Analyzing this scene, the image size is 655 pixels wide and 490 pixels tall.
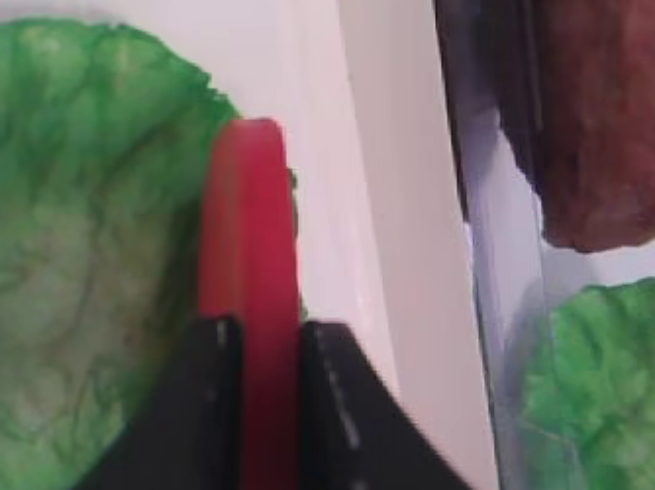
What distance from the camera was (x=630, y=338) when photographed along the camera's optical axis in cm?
27.4

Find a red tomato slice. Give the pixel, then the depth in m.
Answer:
(244, 226), 0.122 m

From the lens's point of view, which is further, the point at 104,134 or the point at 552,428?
the point at 552,428

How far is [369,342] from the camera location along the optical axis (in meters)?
0.251

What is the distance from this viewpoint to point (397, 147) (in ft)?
0.758

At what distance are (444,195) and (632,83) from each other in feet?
0.216

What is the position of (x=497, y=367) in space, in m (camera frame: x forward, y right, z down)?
(0.269, 0.045, 0.032)

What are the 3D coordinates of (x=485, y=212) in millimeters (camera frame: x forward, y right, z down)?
(262, 42, -9)

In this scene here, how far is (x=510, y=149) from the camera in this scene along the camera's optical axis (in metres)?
0.255

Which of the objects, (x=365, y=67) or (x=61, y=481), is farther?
(x=365, y=67)

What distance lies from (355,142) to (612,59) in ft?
0.241

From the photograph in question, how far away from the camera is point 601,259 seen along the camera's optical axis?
307mm

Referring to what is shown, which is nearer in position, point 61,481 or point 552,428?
point 61,481

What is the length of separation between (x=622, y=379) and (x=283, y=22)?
0.144m

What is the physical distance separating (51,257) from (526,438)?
16.3cm

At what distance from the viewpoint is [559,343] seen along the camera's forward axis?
282 millimetres

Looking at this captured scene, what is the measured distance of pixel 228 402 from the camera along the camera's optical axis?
9.9 centimetres

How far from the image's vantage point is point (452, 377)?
10.02 inches
